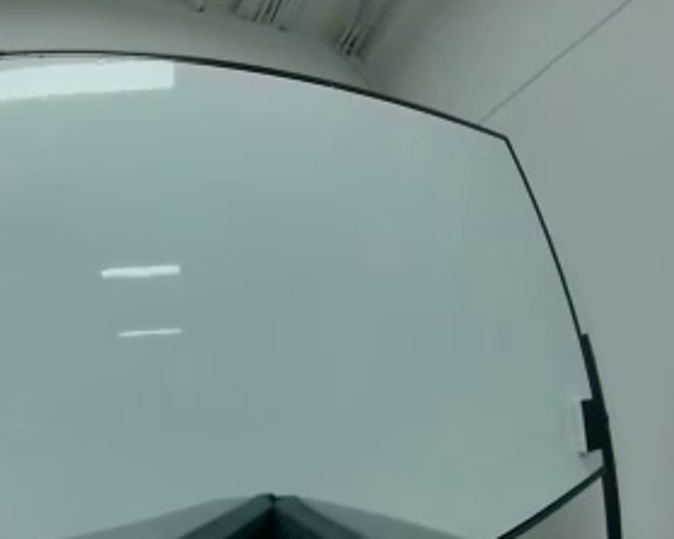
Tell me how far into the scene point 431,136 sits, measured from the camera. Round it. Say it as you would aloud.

seventy-seven centimetres

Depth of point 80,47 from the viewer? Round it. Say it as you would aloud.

one hundred eleven centimetres

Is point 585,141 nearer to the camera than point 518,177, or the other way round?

point 518,177

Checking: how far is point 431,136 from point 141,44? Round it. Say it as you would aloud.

one hundred twenty-eight centimetres

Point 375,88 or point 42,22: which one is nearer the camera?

point 42,22

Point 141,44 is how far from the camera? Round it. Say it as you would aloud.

one hundred twenty-seven centimetres

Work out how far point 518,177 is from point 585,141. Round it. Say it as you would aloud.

fifty-eight centimetres

